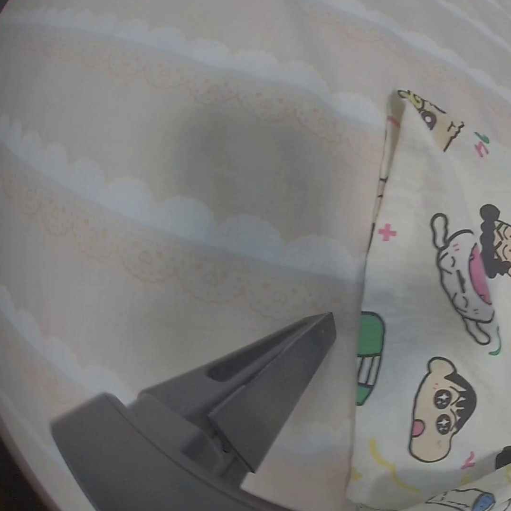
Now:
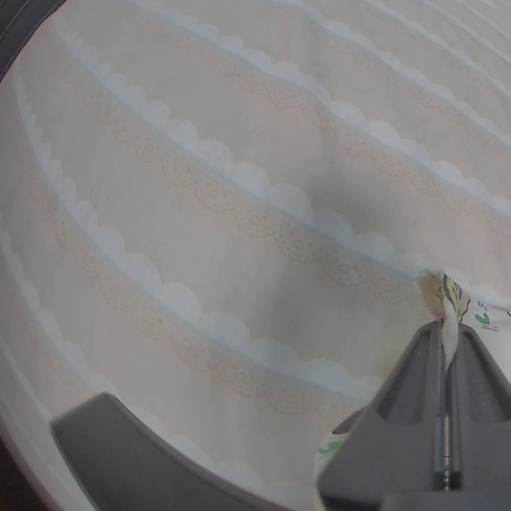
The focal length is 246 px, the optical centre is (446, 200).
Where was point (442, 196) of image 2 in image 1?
[420, 62]
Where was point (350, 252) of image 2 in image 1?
[327, 110]
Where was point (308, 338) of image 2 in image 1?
[287, 211]
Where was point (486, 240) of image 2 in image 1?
[473, 107]
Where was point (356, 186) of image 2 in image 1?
[326, 49]
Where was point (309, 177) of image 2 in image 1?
[272, 42]
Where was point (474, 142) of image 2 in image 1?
[444, 21]
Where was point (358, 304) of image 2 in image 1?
[344, 165]
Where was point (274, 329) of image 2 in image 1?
[242, 205]
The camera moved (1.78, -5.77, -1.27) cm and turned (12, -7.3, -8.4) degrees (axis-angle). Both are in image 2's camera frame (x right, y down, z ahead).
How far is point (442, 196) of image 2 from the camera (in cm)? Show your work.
Match in image 1: (420, 62)
Lens distortion: too large to triangulate
Depth ≈ 18.5 cm
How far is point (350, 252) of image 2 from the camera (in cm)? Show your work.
Match in image 1: (327, 110)
Lens distortion: too large to triangulate
Depth ≈ 13.7 cm
